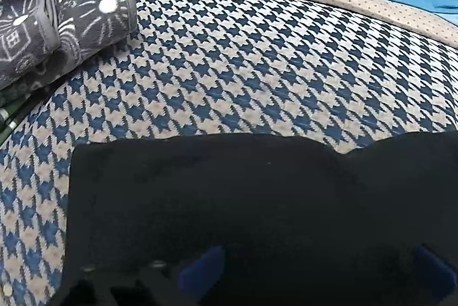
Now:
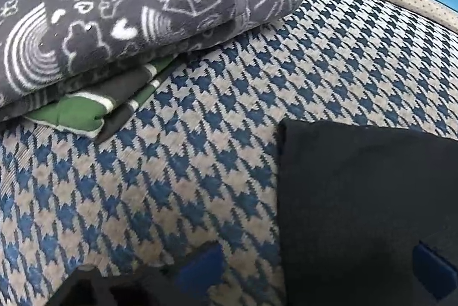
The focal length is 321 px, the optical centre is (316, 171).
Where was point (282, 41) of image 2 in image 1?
[133, 60]
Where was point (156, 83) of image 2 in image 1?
[12, 124]
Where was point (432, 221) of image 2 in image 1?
[238, 248]
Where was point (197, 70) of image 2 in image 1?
[45, 106]
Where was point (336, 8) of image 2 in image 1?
[207, 13]
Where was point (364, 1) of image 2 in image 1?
[245, 0]
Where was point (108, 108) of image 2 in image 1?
out of view
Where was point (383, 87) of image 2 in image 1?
[230, 89]
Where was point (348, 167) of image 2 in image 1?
[135, 188]
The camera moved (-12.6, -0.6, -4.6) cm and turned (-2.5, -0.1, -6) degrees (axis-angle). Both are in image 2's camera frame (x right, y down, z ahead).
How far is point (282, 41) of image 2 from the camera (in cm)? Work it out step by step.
Match in image 1: (133, 60)
Lens distortion: too large to triangulate
Depth ≈ 29.3 cm
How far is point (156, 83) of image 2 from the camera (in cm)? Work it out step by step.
Match in image 1: (12, 124)
Lens distortion: too large to triangulate
Depth ≈ 21.8 cm
